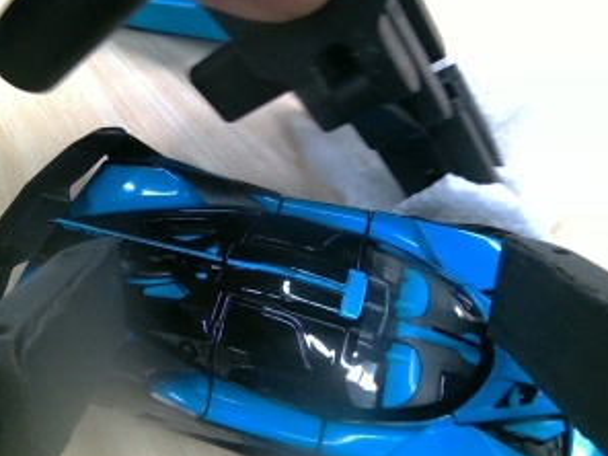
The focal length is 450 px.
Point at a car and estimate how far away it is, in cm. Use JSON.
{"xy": [309, 350], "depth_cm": 9.1}
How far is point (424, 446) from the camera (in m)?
0.087
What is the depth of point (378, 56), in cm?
8.1
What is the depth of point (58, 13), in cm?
11.7
